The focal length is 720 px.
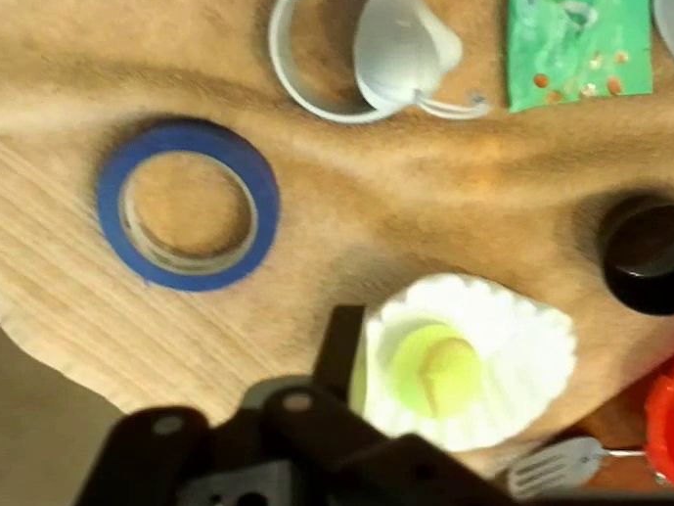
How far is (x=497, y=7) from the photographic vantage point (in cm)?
42.1

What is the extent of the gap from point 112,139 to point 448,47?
21.4 centimetres

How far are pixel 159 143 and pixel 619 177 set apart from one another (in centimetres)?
29.2

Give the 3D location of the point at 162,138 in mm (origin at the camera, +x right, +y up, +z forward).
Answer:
(-100, 67, 436)

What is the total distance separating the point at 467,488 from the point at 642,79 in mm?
411

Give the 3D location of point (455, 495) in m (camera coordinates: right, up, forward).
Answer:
(0.014, -0.029, 0.085)

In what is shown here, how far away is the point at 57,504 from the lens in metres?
1.54

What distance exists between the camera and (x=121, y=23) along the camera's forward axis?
433 millimetres

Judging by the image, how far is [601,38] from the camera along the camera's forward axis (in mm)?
416

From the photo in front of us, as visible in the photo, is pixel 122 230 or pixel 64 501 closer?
pixel 122 230

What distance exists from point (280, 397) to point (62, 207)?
1.328 feet

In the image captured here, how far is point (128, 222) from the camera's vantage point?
466 millimetres

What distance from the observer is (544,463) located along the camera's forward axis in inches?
21.76

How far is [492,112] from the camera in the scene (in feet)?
1.46

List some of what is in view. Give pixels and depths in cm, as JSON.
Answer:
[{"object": "green packet", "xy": [580, 32], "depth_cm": 40.3}, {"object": "blue tape", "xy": [186, 136], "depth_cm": 43.5}, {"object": "upright controller", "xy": [397, 46], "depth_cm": 33.0}, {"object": "tennis ball", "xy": [437, 371], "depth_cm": 47.2}, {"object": "tan towel", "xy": [418, 193], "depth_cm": 46.7}, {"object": "white fluted bowl", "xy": [528, 350], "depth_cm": 48.6}]

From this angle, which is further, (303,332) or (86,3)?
(303,332)

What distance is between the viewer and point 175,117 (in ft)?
1.47

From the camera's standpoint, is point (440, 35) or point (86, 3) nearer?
point (440, 35)
